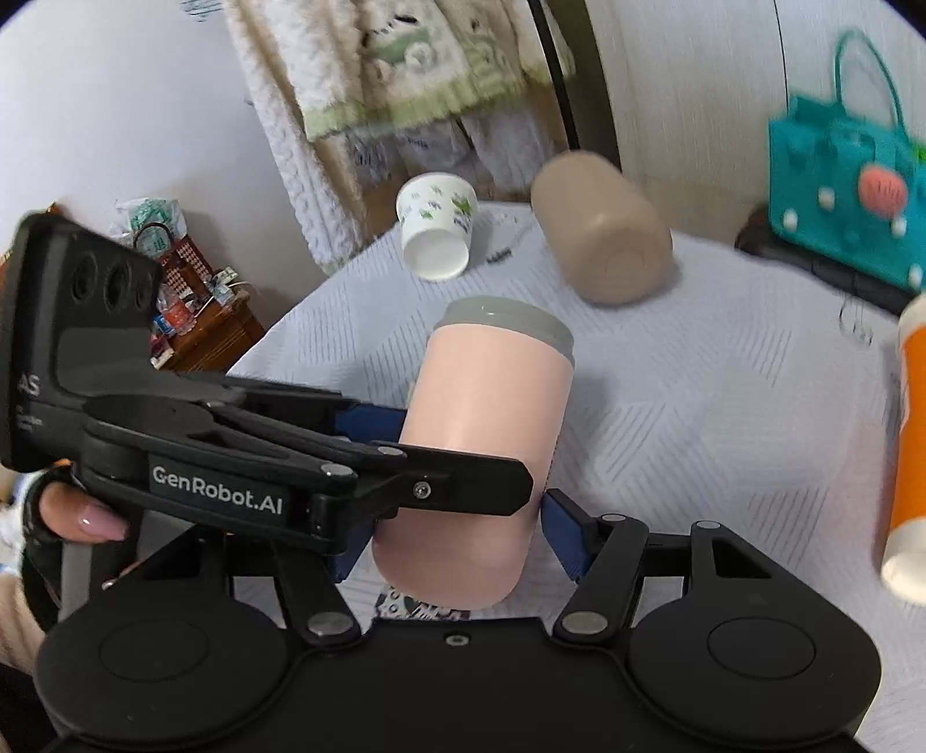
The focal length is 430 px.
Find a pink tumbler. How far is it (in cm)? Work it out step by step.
Pixel: (493, 383)
Edge pixels: (435, 604), (516, 301)
Size in the image = √((516 - 435)² + (604 - 301)²) = 314 px
Physical size ≈ 10.6 cm
Depth = focal length · physical size / size in the image = 430 · 10.6 / 314 = 14.5 cm
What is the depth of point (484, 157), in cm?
88.4
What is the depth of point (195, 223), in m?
1.081
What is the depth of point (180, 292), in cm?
91.2
